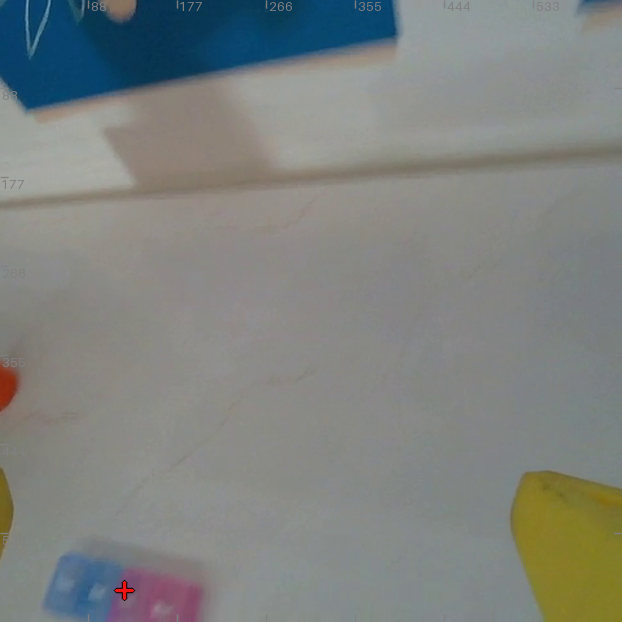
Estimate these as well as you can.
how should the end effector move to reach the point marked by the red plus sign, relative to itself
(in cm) 9.3 centimetres left, 26.1 centimetres down and 15.8 centimetres forward
